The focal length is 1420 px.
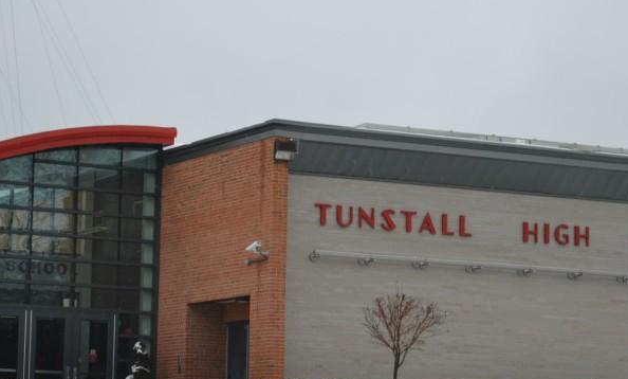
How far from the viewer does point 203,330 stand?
113 ft

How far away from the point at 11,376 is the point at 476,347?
11.0 meters

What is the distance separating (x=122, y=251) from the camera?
115 ft

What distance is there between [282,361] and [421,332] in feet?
11.1

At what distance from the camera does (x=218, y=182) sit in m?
33.5

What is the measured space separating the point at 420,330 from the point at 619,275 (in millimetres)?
6372

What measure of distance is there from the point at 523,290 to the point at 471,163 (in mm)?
3316

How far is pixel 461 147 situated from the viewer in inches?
1339

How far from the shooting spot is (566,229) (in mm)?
35095

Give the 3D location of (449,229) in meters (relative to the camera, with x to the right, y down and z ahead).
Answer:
(3.23, 0.94, 33.73)

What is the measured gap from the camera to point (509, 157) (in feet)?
113

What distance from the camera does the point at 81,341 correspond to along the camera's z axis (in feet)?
113

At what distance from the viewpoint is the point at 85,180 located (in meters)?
34.8

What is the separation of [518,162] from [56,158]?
37.0 ft

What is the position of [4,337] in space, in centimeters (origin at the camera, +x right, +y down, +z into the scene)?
(-730, 348, 3346)

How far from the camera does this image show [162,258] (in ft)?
116

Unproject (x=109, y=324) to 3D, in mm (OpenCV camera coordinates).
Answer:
(-5002, 3296, 34699)

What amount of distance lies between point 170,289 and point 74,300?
2.35 m
